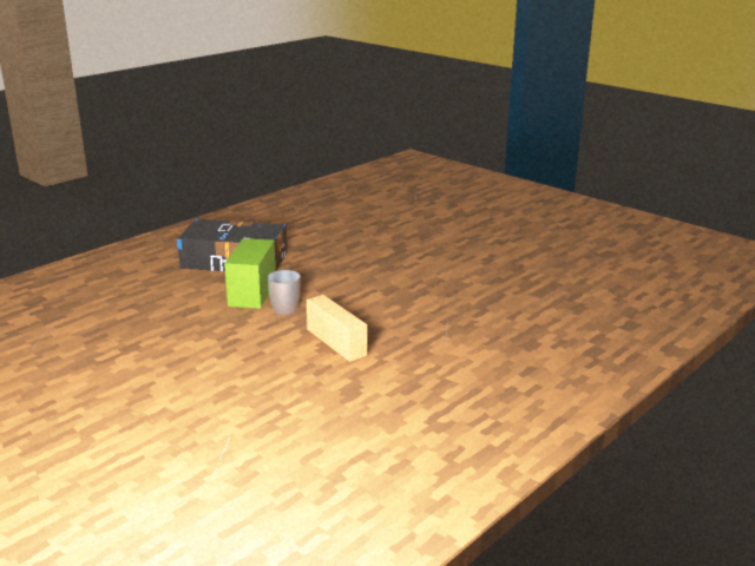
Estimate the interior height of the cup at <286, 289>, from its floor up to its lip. 4.9 cm
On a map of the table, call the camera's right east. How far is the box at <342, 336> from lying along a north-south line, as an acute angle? 36°
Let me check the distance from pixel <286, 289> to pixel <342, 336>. 14.4 cm
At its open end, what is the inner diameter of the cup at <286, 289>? 4.4 cm
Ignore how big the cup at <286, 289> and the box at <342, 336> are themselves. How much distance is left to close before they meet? 5.0 cm
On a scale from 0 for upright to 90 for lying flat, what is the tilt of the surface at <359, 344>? 0°
